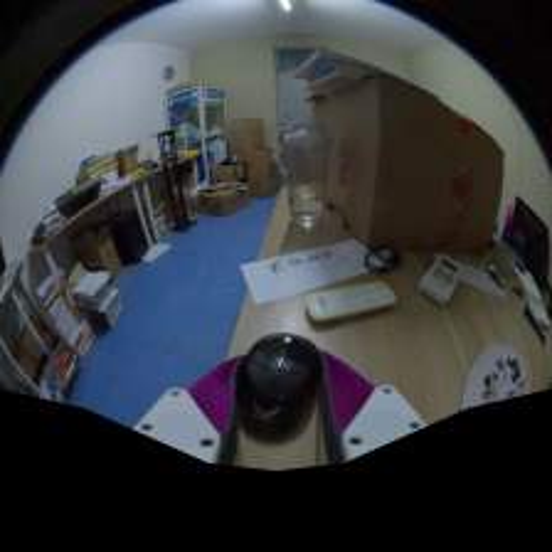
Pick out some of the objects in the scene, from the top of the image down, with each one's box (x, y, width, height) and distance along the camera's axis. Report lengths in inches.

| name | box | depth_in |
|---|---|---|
| large brown cardboard box | [227, 118, 37, 42] | 100.3 |
| clear glass pitcher | [283, 123, 47, 106] | 13.3 |
| cardboard box | [116, 145, 24, 32] | 61.1 |
| cardboard box | [246, 163, 35, 34] | 111.3 |
| cardboard box | [209, 163, 37, 19] | 105.8 |
| cardboard box | [200, 190, 49, 27] | 92.3 |
| white paper sheet | [242, 239, 125, 64] | 12.4 |
| white air conditioner remote | [419, 259, 39, 47] | 10.2 |
| white remote control | [306, 281, 91, 42] | 9.6 |

